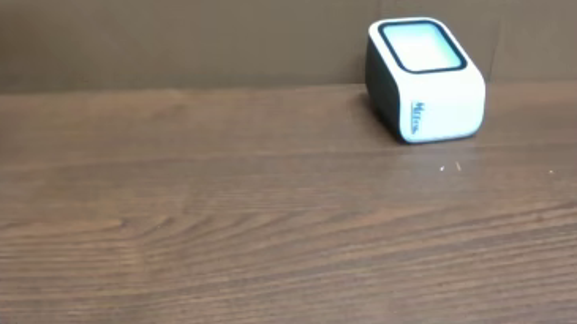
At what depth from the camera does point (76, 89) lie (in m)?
0.62

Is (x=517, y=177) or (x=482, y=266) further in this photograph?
(x=517, y=177)

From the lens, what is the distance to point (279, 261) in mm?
356

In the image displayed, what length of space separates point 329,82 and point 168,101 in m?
0.20

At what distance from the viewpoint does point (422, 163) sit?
18.60 inches

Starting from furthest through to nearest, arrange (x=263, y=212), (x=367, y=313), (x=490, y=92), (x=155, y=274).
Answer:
(x=490, y=92), (x=263, y=212), (x=155, y=274), (x=367, y=313)

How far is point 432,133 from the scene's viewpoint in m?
0.50

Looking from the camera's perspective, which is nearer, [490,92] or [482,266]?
[482,266]

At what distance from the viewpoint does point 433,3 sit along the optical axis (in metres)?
0.59

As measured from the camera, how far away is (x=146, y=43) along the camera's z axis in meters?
0.60

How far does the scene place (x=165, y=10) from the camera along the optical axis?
58.2cm

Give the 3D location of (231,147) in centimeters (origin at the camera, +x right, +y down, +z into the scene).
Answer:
(-5.5, -1.4, 49.1)

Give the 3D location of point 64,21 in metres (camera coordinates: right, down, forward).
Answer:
(-0.260, -0.163, 0.583)

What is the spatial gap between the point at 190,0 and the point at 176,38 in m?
0.05

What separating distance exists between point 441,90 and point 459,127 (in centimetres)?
4.5

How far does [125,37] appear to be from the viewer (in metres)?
0.59

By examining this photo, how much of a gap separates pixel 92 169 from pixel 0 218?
0.288ft

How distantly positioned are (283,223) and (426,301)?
0.390ft

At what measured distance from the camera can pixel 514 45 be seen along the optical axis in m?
0.62

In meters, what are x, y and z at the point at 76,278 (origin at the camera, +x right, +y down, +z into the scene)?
(-0.141, 0.078, 0.337)

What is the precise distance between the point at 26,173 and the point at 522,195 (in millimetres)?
427

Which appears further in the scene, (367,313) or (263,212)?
(263,212)

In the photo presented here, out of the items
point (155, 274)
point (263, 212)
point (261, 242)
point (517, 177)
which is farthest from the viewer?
point (517, 177)
